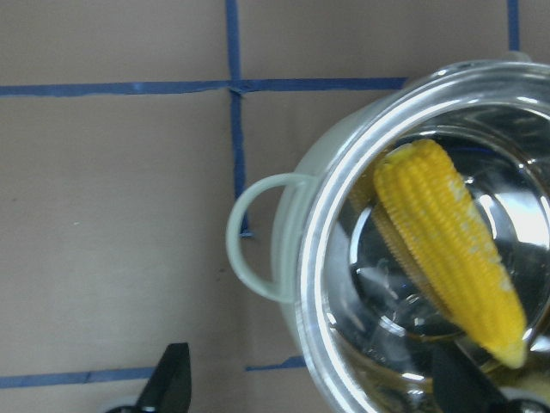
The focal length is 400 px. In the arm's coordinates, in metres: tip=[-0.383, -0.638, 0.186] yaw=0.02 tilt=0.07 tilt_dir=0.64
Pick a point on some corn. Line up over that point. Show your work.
Corn: pixel (423, 194)
Where the gripper would land: (290, 295)
Offset right in the image ≈ 0.094 m
Offset up in the image ≈ 0.059 m
Image right, in the arm's axes = (cos(yaw), sin(yaw)) = (cos(0.02), sin(0.02)) = (1.000, 0.020)
Image up, in the arm's axes = (-sin(yaw), cos(yaw)) = (-0.020, 1.000)
Move = offset right × image right + offset up × image up = 0.094 × (1.000, 0.020) + 0.059 × (-0.020, 1.000) = (0.093, 0.061) m
New position = tip + move = (-0.383, -0.638) + (0.093, 0.061) = (-0.290, -0.577) m
Length of the move = √(0.093² + 0.061²) = 0.111 m
Lined up already (within 0.02 m)? 0.111 ≥ 0.02, so no
